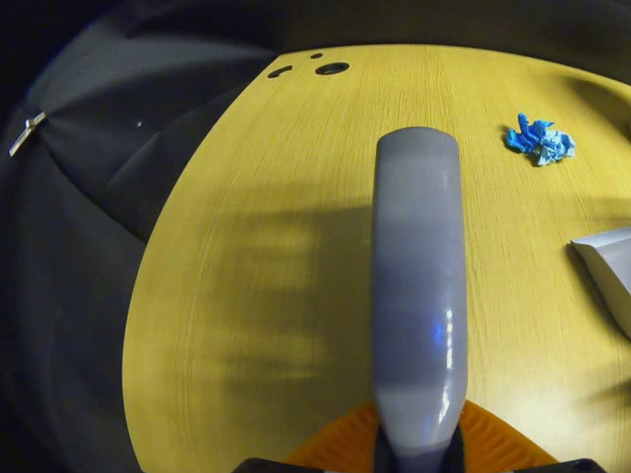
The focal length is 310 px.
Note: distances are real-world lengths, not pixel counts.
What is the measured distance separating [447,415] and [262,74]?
1.924ft

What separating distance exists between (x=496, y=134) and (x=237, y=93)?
1.568 feet

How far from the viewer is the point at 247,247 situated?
10.01 inches

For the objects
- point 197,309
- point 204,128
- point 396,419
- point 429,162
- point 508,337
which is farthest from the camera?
point 204,128

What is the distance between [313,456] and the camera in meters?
0.078

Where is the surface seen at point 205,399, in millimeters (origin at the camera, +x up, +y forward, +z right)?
(-134, 191, -99)

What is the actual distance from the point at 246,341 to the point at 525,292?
211mm

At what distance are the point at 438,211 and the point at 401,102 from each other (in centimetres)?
29.0

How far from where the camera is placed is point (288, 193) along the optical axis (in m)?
0.276

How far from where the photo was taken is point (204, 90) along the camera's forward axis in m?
0.491

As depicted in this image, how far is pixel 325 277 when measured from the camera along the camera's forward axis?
0.219 meters

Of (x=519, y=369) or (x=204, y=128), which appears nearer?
(x=519, y=369)

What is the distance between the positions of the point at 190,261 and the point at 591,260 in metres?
0.341

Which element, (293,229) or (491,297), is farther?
(293,229)

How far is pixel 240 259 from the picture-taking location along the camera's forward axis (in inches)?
9.79

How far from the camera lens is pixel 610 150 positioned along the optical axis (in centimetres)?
21.7

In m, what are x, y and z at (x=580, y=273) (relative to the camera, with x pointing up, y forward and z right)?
(-0.029, 0.162, 0.202)

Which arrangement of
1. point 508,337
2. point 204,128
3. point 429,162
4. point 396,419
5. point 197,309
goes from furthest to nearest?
point 204,128 → point 197,309 → point 508,337 → point 429,162 → point 396,419

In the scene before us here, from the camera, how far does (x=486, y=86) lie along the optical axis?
1.056ft

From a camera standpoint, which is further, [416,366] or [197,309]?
[197,309]

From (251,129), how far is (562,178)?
1.189 ft

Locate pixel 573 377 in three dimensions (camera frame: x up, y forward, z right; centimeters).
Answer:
(-11.1, 12.5, 16.8)

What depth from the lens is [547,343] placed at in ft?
0.477
